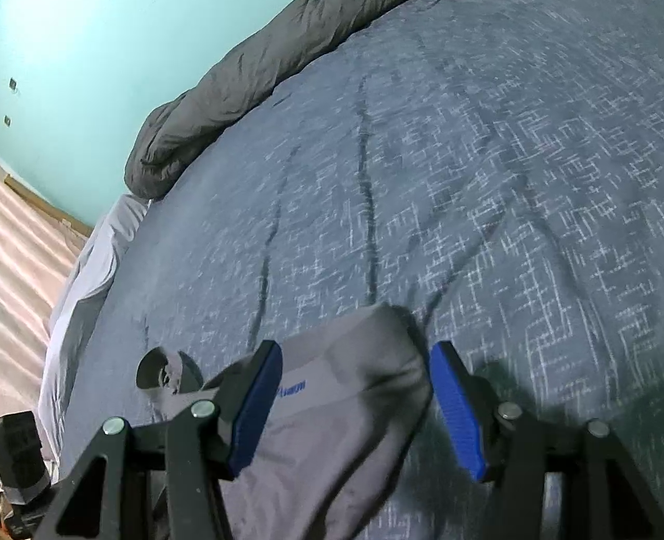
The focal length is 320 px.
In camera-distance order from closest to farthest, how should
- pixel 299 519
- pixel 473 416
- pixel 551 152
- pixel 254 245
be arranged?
pixel 473 416 → pixel 299 519 → pixel 551 152 → pixel 254 245

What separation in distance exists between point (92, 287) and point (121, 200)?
0.456 metres

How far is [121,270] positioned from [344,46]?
0.994 m

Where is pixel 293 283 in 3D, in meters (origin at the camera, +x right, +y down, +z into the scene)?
(-0.031, 0.010, 0.252)

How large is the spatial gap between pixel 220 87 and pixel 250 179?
0.526 metres

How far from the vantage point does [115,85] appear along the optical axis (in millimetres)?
970

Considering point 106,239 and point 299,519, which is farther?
point 106,239

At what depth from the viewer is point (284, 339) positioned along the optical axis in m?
0.225

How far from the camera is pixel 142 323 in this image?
0.488 metres

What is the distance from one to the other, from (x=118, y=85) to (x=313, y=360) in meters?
1.458

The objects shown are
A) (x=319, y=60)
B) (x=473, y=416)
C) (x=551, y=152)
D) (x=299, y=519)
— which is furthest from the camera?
(x=319, y=60)

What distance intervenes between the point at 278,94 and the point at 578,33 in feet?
2.147

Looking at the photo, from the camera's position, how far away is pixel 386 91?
33.6cm

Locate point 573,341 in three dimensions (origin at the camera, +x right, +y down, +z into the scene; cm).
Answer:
(10.0, 3.0, 10.3)

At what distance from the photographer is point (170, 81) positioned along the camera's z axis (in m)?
0.990

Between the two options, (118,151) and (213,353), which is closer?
(213,353)

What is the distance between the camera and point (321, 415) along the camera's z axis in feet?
0.546

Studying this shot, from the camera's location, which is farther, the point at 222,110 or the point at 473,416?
the point at 222,110

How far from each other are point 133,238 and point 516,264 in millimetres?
1332

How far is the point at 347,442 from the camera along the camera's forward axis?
0.465ft

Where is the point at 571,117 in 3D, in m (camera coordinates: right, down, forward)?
(0.155, -0.100, 0.149)

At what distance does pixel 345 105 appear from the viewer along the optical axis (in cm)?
38.7

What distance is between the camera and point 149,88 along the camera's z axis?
1.004m
